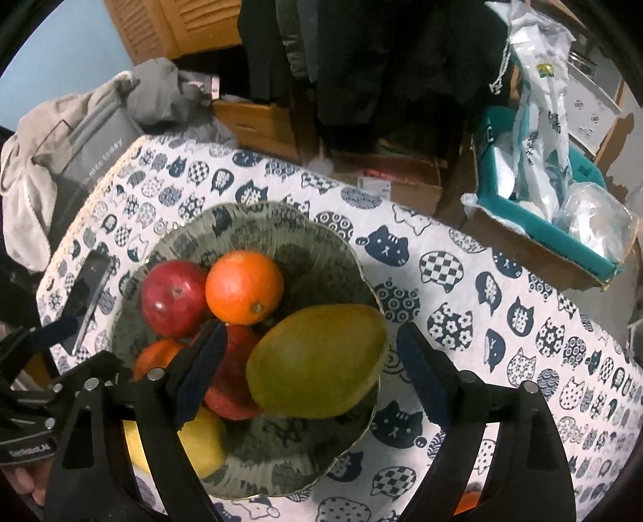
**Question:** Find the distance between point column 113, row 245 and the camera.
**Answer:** Roughly 28.4 centimetres from the viewpoint.

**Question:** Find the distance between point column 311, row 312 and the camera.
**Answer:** Roughly 12.3 centimetres from the viewpoint.

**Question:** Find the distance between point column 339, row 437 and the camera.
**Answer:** Roughly 15.0 centimetres from the viewpoint.

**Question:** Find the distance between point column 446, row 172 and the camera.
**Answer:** Roughly 49.9 centimetres from the viewpoint.

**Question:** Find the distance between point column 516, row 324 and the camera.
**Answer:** Roughly 16.2 centimetres from the viewpoint.

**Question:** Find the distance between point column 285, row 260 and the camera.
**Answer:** Roughly 23.5 centimetres from the viewpoint.

